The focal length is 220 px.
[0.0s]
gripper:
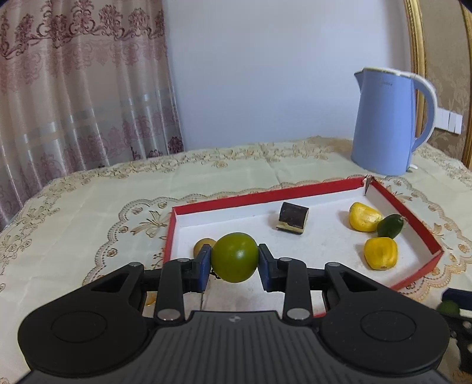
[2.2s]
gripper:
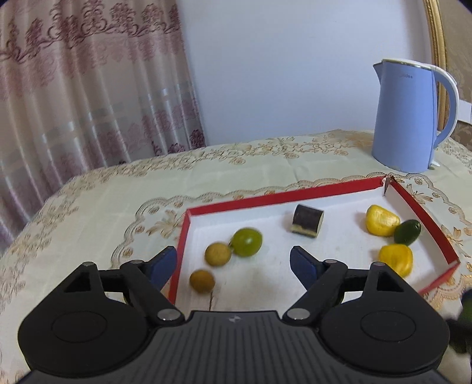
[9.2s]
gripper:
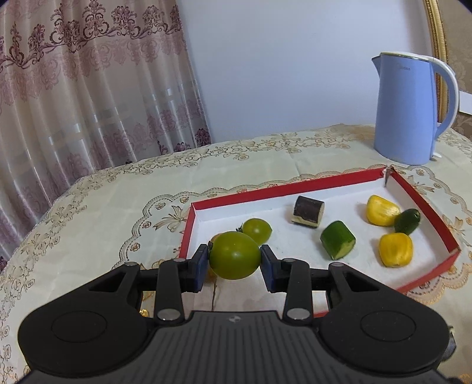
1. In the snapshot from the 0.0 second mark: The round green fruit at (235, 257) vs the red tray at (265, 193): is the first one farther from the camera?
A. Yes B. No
B.
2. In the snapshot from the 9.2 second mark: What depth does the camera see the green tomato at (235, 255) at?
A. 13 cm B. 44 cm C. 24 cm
A.
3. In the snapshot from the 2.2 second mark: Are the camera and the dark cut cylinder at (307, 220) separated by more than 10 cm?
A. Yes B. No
A.
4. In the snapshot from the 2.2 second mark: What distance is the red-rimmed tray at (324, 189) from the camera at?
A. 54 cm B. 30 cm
B.
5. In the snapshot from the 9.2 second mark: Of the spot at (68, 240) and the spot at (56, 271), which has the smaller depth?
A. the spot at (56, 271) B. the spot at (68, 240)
A.
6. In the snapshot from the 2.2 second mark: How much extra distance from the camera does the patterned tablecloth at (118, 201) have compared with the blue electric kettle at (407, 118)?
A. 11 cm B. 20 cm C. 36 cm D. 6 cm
A.
